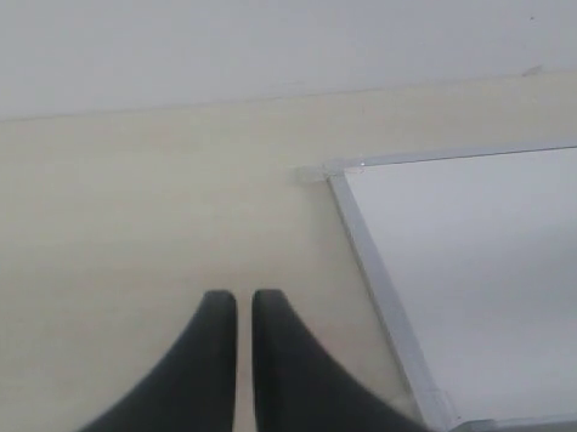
Q: Estimate how far point 380,222 lies from point 399,202 in the physical scene. Tell me briefly.
A: About 3.2 centimetres.
Q: Point to a whiteboard, then give the depth in centimetres.
A: 492,272, 41.2 centimetres
